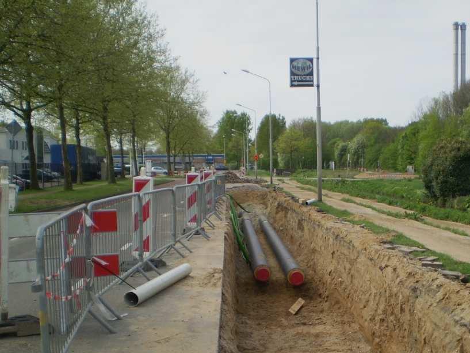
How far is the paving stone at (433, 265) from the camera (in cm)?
869.5
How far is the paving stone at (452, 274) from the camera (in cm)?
784.4
